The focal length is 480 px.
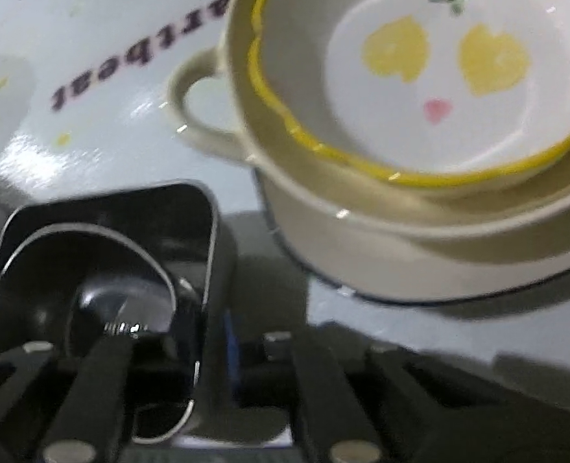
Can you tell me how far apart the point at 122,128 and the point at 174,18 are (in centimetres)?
9.1

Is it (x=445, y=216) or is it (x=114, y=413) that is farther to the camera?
(x=445, y=216)

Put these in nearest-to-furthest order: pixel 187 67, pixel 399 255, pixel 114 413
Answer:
pixel 114 413
pixel 399 255
pixel 187 67

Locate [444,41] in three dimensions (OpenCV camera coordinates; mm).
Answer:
(69, -77, 182)

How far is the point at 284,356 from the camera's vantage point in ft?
0.32

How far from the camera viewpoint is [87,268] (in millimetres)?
195

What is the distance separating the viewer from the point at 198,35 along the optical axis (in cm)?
28.8

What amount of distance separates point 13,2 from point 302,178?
1.620ft

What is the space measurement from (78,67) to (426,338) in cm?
31.1

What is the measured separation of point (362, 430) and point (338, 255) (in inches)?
3.99

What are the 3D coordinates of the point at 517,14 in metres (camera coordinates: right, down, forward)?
(0.101, -0.088, 0.170)

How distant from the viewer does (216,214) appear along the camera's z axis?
0.17 metres

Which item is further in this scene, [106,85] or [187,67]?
[106,85]

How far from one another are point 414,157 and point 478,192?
0.144 ft

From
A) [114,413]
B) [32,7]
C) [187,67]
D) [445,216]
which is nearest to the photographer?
[114,413]

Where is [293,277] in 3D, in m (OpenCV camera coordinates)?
(0.004, 0.020, 0.207)

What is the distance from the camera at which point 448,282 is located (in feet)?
0.49

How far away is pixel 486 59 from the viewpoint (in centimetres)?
17.1

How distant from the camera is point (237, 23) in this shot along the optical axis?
18.6cm

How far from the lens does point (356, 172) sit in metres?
0.15

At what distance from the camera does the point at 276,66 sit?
183 millimetres

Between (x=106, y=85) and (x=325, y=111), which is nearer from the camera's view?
(x=325, y=111)

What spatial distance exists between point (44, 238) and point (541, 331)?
200 millimetres
